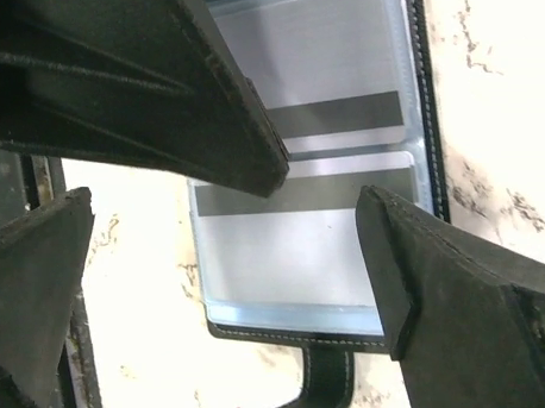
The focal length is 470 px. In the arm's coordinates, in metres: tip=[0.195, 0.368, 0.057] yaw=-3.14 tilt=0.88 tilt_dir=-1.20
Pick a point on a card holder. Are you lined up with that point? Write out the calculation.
Card holder: pixel (325, 32)
Where the gripper would land, going straight down: (274, 178)
Gap right in the picture ≈ 0.025 m
Gap up in the picture ≈ 0.054 m
Picture right, in the arm's axes = (cos(yaw), sin(yaw)) = (cos(-3.14), sin(-3.14)) = (-1.000, -0.002)
Picture up, in the arm's axes = (-sin(yaw), cos(yaw)) = (0.002, -1.000)
Move = gap right × picture right + gap up × picture up = 0.025 × (-1.000, -0.002) + 0.054 × (0.002, -1.000) = (-0.025, -0.054) m
Target = tip + move = (0.195, 0.368) + (-0.025, -0.054) = (0.170, 0.314) m
Length of the move = √((-0.025)² + (-0.054)²) = 0.060 m
Lined up (within 0.02 m)? 0.060 ≥ 0.02, so no
